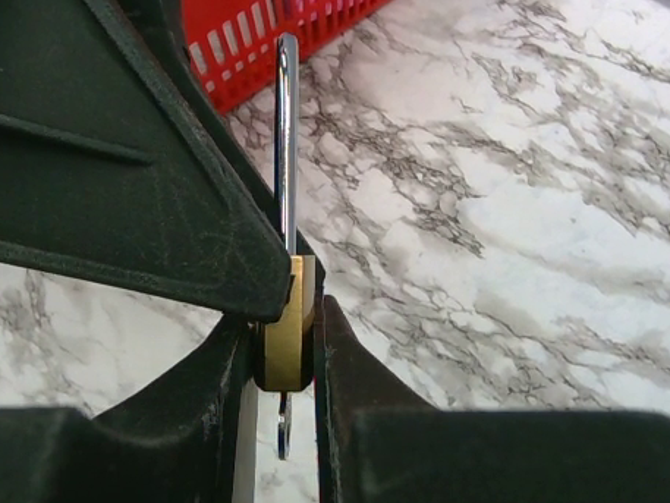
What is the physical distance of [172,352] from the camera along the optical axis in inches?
18.02

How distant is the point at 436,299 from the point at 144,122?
1.224 ft

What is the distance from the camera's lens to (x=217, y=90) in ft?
1.703

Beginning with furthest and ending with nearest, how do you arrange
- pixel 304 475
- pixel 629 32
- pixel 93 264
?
pixel 629 32 → pixel 304 475 → pixel 93 264

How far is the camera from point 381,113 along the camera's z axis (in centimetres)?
54.2

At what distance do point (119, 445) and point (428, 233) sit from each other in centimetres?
45.0

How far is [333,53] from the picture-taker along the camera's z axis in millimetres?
584

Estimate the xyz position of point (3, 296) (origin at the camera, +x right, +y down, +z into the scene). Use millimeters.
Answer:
(-294, 40, 497)

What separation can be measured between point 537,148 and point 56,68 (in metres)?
0.466

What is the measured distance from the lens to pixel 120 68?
0.105m

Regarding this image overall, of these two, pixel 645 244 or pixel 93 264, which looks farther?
pixel 645 244

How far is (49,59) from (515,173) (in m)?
0.446

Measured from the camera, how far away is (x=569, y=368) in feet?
1.384

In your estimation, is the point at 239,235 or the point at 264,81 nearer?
the point at 239,235

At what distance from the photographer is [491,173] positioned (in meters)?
0.501

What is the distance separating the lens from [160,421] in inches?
2.89

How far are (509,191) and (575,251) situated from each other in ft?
0.239

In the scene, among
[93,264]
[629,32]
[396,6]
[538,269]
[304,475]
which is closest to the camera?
[93,264]

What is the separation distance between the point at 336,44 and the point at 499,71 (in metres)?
0.165

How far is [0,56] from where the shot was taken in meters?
0.105

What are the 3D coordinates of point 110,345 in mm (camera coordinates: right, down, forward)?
(-184, 77, 466)

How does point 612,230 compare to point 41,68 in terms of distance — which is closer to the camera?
point 41,68

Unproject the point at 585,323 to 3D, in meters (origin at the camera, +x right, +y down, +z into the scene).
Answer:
(0.186, 0.053, 0.435)
